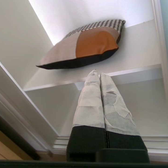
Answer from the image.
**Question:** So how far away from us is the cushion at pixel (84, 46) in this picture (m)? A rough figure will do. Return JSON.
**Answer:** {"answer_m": 0.63}

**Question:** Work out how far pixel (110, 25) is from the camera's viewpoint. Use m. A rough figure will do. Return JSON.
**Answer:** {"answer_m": 0.74}

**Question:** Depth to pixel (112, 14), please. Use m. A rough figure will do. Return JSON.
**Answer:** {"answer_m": 0.84}

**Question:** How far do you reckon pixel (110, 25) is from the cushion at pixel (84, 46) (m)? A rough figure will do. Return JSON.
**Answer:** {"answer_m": 0.21}

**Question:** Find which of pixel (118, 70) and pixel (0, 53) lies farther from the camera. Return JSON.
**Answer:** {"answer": "pixel (0, 53)"}

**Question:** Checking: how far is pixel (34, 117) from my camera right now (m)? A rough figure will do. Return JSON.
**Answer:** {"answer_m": 0.88}

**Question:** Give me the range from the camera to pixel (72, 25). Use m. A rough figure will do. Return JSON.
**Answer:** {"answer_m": 0.94}

